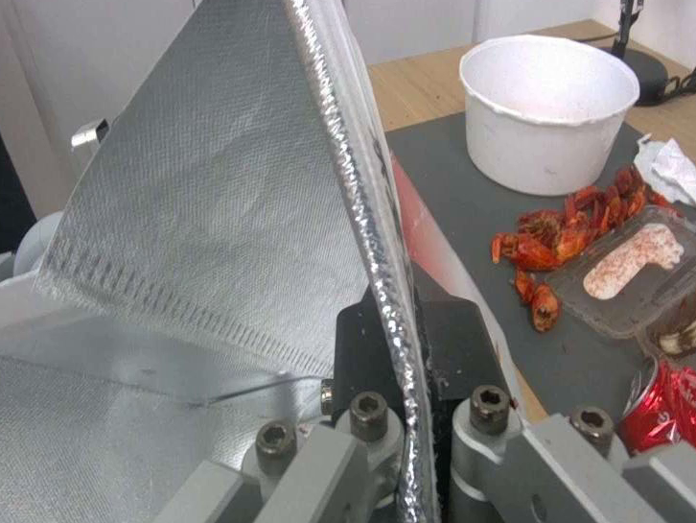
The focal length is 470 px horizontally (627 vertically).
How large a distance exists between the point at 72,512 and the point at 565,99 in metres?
0.672

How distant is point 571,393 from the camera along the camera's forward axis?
38.2 cm

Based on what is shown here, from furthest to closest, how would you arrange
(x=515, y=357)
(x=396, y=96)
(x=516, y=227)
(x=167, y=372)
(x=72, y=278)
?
(x=396, y=96) → (x=516, y=227) → (x=515, y=357) → (x=167, y=372) → (x=72, y=278)

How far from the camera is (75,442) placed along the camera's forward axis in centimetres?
23.2

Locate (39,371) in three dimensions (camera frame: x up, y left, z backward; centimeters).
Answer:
(-4.1, 15.2, -23.0)

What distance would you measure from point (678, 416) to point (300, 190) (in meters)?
0.326

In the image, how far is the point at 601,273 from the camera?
0.464 meters

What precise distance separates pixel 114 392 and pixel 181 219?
0.338 ft

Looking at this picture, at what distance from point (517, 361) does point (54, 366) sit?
34.9cm

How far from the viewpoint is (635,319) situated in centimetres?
42.2

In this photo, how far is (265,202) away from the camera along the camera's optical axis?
0.184 metres

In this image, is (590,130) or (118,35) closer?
(590,130)

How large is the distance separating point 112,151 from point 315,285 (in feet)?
0.285

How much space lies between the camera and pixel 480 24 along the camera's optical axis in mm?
1293

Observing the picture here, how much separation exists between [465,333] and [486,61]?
59.9 cm

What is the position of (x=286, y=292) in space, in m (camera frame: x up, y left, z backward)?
(-0.011, 0.027, -0.207)

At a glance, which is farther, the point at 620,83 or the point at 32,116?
the point at 32,116

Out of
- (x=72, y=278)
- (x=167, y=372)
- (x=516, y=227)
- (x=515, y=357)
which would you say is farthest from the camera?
(x=516, y=227)

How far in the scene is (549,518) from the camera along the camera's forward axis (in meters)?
0.074

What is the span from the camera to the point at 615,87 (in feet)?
1.926

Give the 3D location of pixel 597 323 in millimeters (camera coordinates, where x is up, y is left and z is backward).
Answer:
(-44, -235, -428)

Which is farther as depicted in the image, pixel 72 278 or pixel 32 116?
pixel 32 116

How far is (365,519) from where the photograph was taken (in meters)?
0.088
